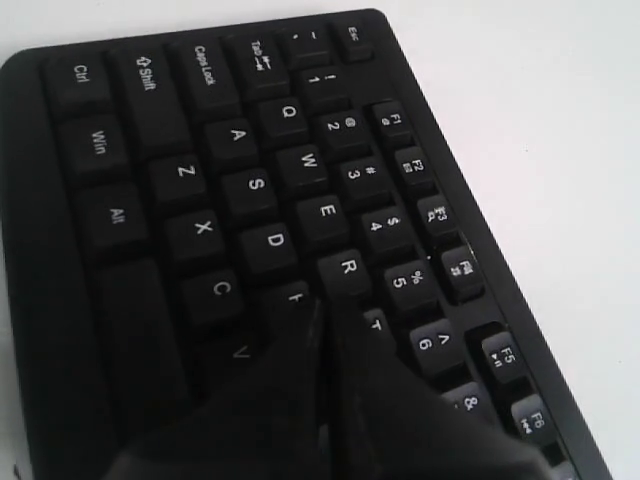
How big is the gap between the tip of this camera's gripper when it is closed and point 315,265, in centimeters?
3.4

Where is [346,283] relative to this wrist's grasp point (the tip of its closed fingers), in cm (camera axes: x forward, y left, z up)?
(2.7, -0.7, 1.4)

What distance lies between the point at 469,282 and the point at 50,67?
14.7 centimetres

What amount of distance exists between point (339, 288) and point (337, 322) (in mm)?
46

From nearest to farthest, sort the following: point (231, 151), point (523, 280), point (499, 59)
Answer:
point (231, 151)
point (523, 280)
point (499, 59)

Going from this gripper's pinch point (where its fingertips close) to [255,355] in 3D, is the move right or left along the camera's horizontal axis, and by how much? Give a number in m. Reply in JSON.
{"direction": "left", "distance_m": 0.019}

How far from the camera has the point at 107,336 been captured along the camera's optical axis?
0.128 meters

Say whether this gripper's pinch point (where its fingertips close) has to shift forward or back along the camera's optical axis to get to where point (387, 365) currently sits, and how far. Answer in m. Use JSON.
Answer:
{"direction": "back", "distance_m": 0.037}

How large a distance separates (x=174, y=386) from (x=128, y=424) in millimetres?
13

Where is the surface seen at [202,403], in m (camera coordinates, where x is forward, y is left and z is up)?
(0.127, 0.030, -0.047)

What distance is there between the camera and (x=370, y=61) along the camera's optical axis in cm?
18.8

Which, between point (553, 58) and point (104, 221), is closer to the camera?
point (104, 221)

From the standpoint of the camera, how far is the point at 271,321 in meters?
0.137

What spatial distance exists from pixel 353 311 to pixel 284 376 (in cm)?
3.2

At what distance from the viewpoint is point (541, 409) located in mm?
146

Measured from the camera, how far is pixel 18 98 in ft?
0.493

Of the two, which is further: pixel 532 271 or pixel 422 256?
pixel 532 271

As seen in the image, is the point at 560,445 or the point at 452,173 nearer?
the point at 560,445

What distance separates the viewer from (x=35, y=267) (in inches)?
5.24

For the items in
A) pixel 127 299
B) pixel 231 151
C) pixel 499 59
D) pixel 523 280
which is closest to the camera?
pixel 127 299

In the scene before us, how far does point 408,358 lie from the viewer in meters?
0.144

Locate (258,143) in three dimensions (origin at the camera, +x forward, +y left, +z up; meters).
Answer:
(0.162, 0.020, 0.025)

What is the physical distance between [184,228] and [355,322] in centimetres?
6.5

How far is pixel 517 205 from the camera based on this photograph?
206 millimetres

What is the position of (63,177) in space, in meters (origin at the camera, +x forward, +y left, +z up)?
(0.144, 0.074, 0.012)

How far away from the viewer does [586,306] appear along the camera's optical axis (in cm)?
19.6

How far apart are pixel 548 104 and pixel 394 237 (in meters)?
0.127
